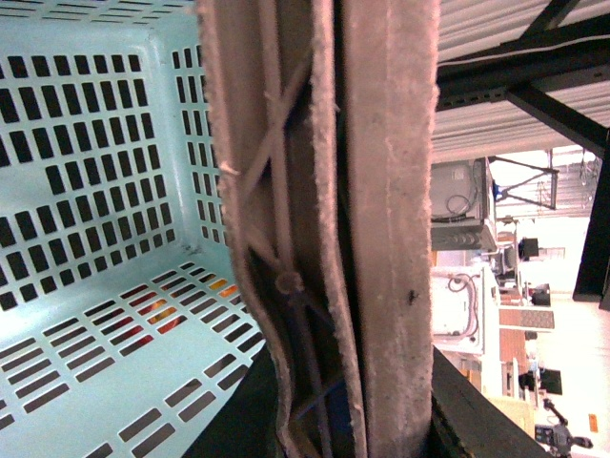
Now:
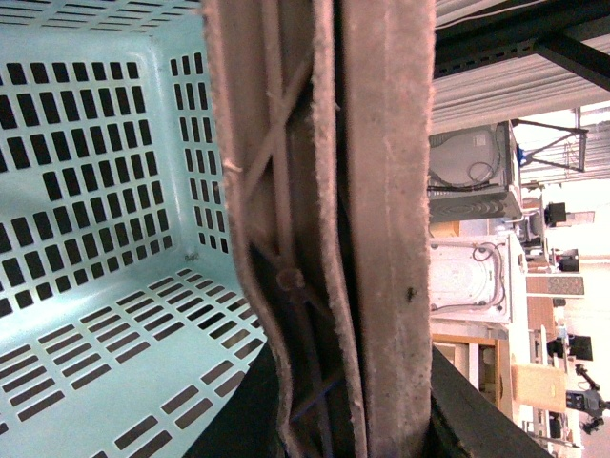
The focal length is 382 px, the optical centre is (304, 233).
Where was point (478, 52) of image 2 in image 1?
[454, 94]
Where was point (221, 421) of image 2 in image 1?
on the gripper
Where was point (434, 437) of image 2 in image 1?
on the gripper
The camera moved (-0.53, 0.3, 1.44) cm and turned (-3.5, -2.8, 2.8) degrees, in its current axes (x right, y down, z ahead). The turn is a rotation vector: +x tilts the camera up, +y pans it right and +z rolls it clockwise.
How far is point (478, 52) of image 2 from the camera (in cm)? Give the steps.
Match in image 1: (454, 94)
Lens distortion: small
Corrected for the turn = (454, 94) rotated by (3.5, 2.8, -2.8) degrees = (472, 56)
Parallax in x = 472 - 478 = -6 px, too small to triangulate
Estimated depth ≈ 69.1 cm
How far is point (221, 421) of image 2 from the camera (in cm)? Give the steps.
Match in image 1: it moves with the camera, so can't triangulate
Estimated depth ≈ 6.6 cm
